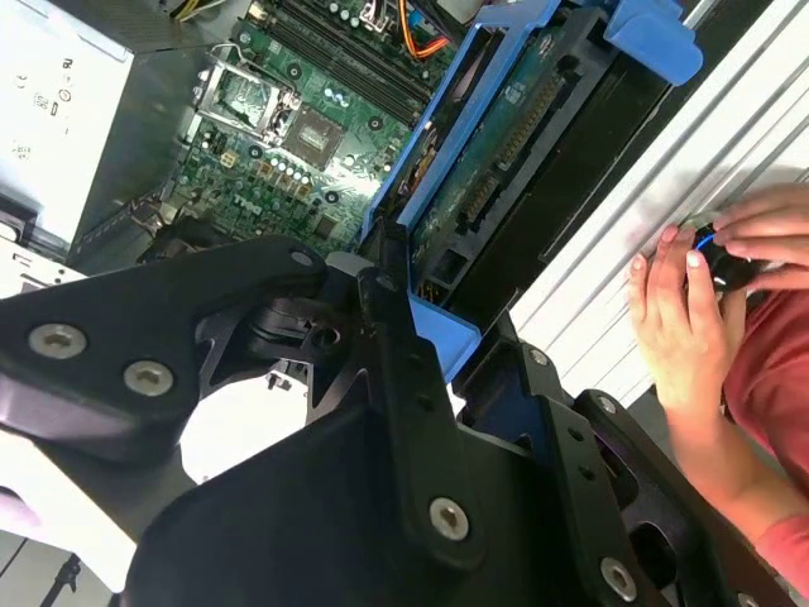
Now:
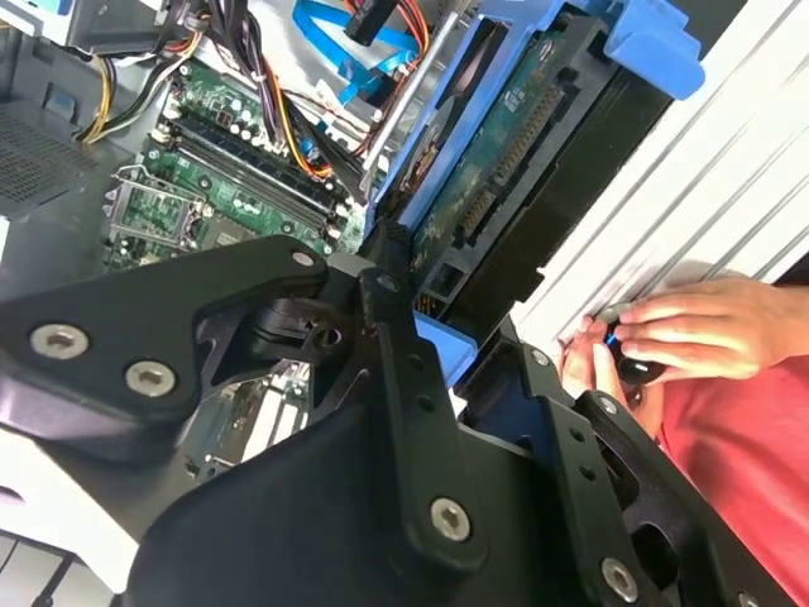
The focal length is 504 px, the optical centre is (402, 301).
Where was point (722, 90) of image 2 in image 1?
out of view
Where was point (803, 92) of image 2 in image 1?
out of view
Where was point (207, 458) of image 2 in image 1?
hidden
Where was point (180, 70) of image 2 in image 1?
out of view
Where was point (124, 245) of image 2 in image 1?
[206, 138]
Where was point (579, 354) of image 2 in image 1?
[661, 266]
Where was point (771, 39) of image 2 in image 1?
out of view
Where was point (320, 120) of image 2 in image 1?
out of view
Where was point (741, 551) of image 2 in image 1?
on the gripper
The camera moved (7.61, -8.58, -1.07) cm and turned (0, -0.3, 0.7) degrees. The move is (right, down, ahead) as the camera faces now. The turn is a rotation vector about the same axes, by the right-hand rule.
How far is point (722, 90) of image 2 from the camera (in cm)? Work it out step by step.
Same point in image 1: out of view, so can't triangulate
Depth by eye ~ 39.0 cm
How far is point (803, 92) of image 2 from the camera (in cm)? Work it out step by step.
Same point in image 1: out of view, so can't triangulate
Depth by eye ~ 39.0 cm
